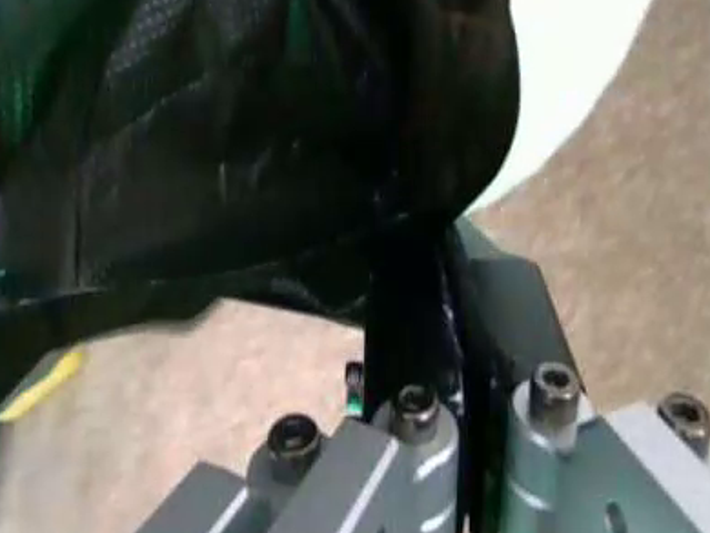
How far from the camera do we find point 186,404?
46.6cm

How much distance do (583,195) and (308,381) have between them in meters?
0.200

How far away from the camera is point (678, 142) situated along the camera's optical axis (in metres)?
0.302

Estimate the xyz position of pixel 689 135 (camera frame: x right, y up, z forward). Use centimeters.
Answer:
(17.6, 5.2, 30.0)

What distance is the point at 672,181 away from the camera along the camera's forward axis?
11.84 inches

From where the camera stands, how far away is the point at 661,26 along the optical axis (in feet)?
1.041

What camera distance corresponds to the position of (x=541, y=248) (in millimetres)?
333

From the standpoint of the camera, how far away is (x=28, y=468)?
1.832 feet

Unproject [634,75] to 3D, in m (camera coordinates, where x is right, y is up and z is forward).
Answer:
(0.157, 0.081, 0.321)

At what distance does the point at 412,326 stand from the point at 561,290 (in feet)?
0.790

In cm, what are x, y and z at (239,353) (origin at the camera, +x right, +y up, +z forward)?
(-8.6, -4.8, 44.5)

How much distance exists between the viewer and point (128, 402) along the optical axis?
1.648 feet

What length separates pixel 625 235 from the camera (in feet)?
1.015

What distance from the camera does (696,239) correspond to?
0.290 metres
